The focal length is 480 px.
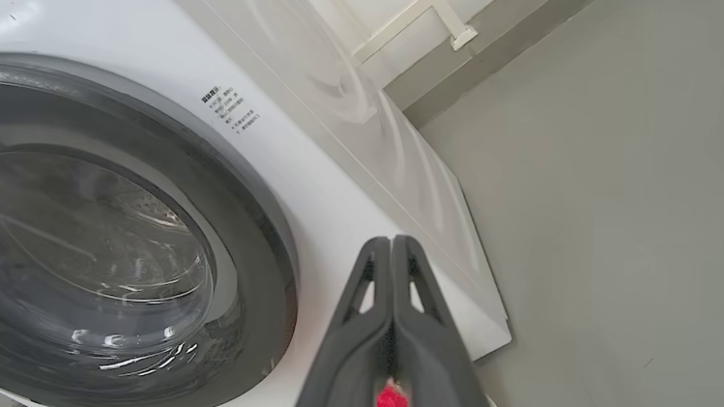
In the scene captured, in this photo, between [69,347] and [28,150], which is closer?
[28,150]

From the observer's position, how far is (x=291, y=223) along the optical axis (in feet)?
1.695

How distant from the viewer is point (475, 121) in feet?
3.880

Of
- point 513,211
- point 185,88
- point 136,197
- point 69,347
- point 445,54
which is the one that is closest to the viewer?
point 185,88

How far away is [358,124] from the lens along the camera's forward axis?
0.623m

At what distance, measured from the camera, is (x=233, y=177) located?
1.469 ft

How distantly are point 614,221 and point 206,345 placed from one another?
0.593m

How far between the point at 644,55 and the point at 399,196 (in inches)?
25.29

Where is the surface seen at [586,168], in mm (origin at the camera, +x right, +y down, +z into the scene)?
(379, -60, 801)

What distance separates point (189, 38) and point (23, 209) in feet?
0.995

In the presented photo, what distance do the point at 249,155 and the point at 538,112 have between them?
74.2 centimetres

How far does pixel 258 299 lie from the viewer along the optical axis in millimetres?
530

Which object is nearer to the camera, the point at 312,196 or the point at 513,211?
the point at 312,196

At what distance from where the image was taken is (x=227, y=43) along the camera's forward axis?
436mm

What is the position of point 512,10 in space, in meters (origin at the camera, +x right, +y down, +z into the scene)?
(0.397, -0.516, 1.261)

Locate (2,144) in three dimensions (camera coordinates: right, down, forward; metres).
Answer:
(-0.345, -0.056, 0.455)

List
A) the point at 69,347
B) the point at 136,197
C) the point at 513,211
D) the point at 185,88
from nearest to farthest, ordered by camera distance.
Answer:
the point at 185,88 < the point at 136,197 < the point at 69,347 < the point at 513,211

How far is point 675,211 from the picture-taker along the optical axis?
0.628m

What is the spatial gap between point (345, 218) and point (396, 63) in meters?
1.058

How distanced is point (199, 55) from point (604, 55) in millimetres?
878

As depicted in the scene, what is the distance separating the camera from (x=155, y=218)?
55.8 cm

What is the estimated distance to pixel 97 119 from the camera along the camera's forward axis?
0.411m

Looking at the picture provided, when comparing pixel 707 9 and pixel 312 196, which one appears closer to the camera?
pixel 312 196
